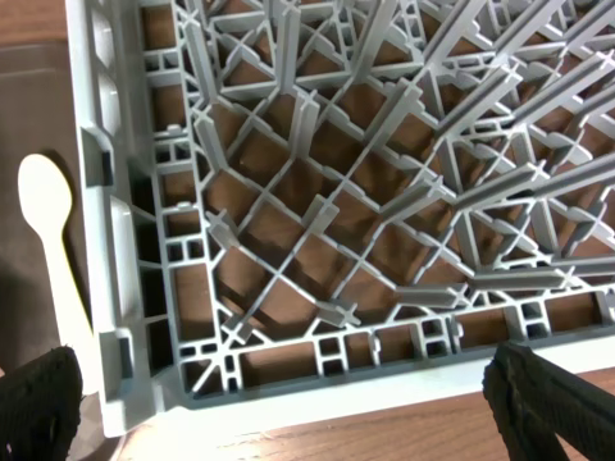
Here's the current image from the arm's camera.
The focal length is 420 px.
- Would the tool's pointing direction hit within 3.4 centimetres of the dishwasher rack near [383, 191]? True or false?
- false
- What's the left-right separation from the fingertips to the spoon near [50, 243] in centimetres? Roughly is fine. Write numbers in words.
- fifteen centimetres left
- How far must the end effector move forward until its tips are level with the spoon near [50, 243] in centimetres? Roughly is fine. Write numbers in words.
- seventeen centimetres
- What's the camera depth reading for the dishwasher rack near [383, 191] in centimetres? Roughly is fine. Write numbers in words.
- twenty-nine centimetres
